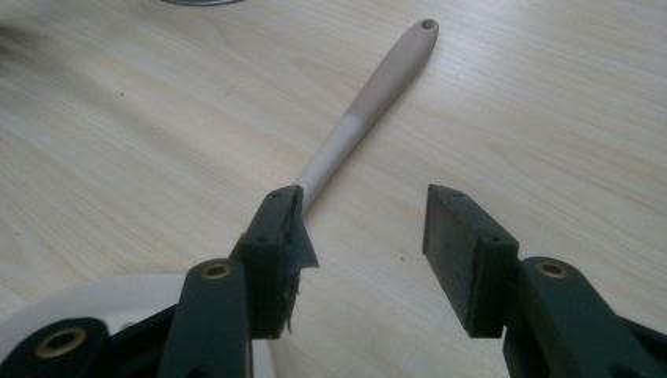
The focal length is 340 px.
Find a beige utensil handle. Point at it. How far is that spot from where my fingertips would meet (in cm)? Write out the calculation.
Where the fingertips would meet: at (360, 208), depth ≈ 11.2 cm
Beige utensil handle: at (406, 59), depth ≈ 22.6 cm
Ahead = object depth − fingertip depth = 22.6 − 11.2 = 11.4 cm
Right of the fingertips ≈ 4.0 cm
Down from the fingertips ≈ -9.2 cm
Straight-line distance = √(ahead² + right² + down²) = √(11.4² + 4.0² + (-9.2)²) = 15.2 cm
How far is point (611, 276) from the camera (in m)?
0.168
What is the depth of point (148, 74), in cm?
23.4
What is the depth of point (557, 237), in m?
0.178
